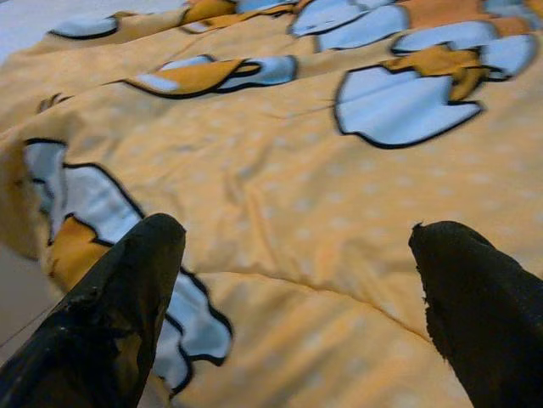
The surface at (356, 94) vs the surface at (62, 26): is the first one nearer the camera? yep
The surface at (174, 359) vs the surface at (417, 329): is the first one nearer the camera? nope
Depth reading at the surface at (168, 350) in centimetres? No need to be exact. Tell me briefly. 25cm, roughly.
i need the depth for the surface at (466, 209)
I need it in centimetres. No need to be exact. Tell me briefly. 23cm from the camera.
